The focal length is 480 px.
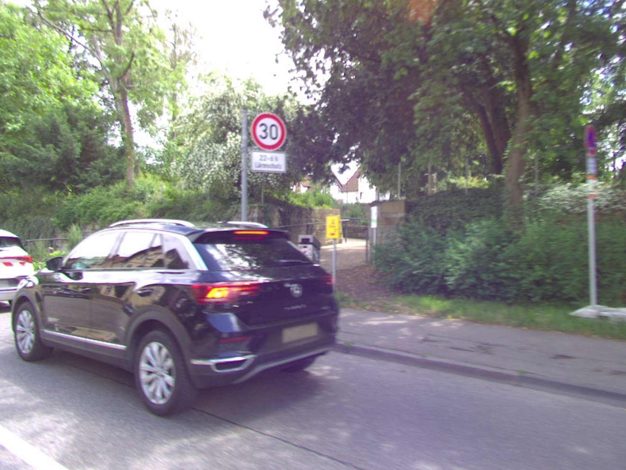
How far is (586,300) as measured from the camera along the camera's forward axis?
6.75m

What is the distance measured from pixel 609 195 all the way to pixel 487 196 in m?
2.29

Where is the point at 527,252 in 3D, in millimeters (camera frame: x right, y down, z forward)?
(3575, 276, 7859)

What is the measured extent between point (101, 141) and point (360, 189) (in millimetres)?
58570

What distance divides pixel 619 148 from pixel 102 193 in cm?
1786

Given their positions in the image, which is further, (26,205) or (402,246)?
(26,205)

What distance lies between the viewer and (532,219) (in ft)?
26.1

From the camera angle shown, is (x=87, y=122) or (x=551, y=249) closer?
(x=551, y=249)

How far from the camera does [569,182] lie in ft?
34.5

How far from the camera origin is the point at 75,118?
21325 millimetres

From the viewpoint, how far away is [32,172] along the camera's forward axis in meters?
20.0

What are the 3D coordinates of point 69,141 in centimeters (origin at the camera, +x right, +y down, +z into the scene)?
(-984, -369, 1936)

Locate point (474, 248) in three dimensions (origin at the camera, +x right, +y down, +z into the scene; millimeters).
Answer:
(2827, 228, 8267)

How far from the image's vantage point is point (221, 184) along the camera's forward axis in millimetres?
14925

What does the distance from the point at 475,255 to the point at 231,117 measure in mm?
10130

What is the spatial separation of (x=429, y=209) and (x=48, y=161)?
15.9 m

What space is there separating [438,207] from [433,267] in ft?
9.92

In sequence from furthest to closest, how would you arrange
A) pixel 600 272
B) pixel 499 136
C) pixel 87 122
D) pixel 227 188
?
pixel 87 122 → pixel 227 188 → pixel 499 136 → pixel 600 272

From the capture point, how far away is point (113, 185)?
20.8 metres

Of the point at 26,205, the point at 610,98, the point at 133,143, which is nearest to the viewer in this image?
the point at 610,98

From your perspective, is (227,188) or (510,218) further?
(227,188)

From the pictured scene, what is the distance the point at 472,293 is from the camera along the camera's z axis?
26.7 ft

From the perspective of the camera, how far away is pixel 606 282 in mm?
7284
